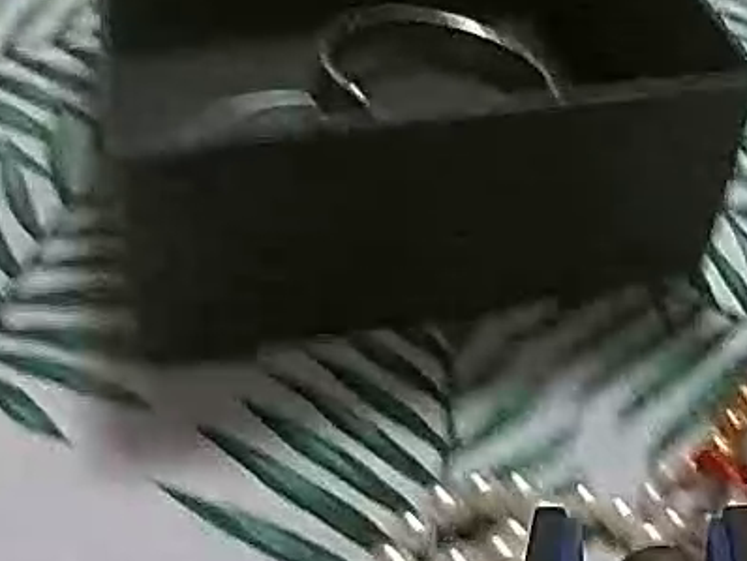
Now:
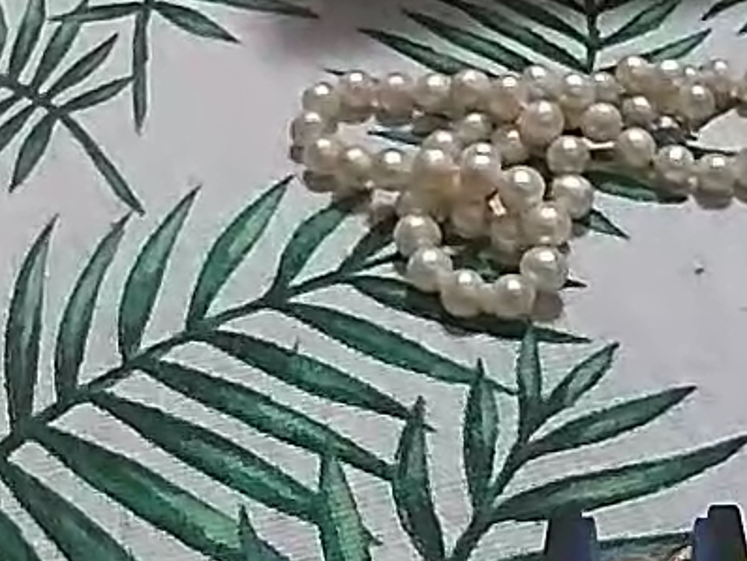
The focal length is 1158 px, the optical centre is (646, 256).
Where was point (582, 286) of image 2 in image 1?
out of view
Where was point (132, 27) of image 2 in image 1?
out of view
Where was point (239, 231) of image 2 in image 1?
out of view
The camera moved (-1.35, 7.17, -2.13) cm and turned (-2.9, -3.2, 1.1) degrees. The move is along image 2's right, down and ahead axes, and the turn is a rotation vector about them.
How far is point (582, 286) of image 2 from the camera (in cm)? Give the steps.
Match in image 1: out of view, so can't triangulate
Estimated depth ≈ 19.5 cm
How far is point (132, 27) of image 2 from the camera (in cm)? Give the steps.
Match in image 1: out of view, so can't triangulate
Estimated depth ≈ 22.7 cm
